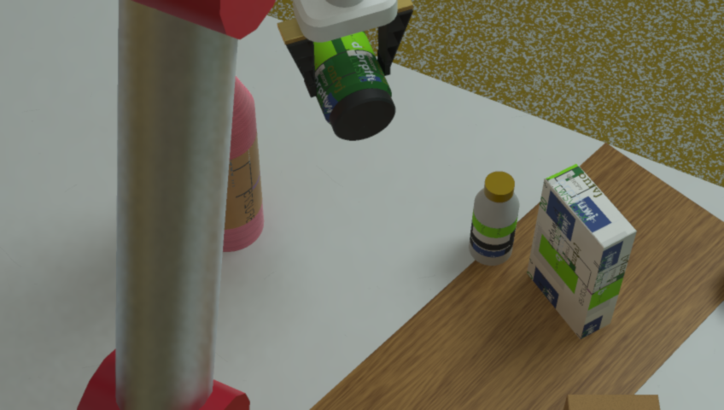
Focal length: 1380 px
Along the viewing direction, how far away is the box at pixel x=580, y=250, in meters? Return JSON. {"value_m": 1.3}
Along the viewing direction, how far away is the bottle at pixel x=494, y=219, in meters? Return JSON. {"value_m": 1.4}
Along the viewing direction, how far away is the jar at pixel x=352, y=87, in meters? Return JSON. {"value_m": 1.3}
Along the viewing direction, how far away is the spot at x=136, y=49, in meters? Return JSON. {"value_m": 0.9}
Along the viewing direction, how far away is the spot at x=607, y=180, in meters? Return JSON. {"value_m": 1.5}
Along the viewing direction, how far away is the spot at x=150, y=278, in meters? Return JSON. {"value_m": 1.0}
